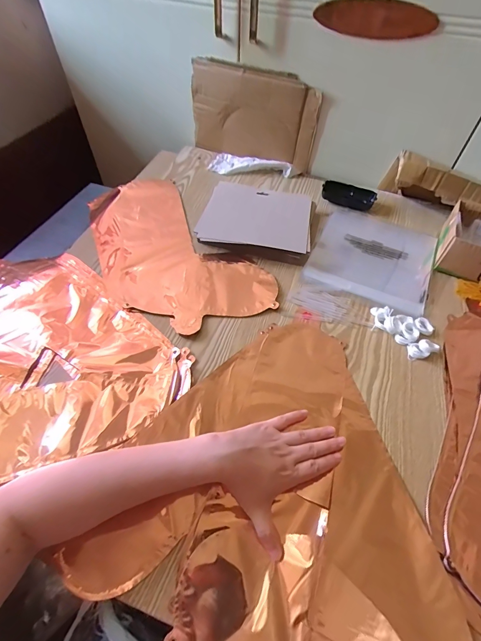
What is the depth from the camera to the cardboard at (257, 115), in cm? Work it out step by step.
Edge pixels: (192, 103), (317, 128)
True size across the line of sight ≈ 27.9 cm
Size in pixels = √((317 - 192)² + (128 - 103)²) = 127 px
Focal length ≈ 320 px
Distance = focal length × true size / size in pixels = 320 × 27.9 / 127 = 70.3 cm
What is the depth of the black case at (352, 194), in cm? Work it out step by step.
Edge pixels: (321, 189), (374, 203)
True size across the line of sight ≈ 11.4 cm
Size in pixels = √((374 - 321)² + (203 - 189)²) = 55 px
Distance = focal length × true size / size in pixels = 320 × 11.4 / 55 = 66.3 cm
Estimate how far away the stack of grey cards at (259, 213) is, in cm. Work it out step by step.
Edge pixels: (197, 221), (309, 234)
True size across the line of sight ≈ 21.7 cm
Size in pixels = √((309 - 197)² + (234 - 221)²) = 113 px
Distance = focal length × true size / size in pixels = 320 × 21.7 / 113 = 61.5 cm
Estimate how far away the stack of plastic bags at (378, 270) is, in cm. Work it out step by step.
Edge pixels: (311, 251), (427, 290)
True size across the line of sight ≈ 22.5 cm
Size in pixels = √((427 - 311)² + (290 - 251)²) = 122 px
Distance = focal length × true size / size in pixels = 320 × 22.5 / 122 = 59.0 cm
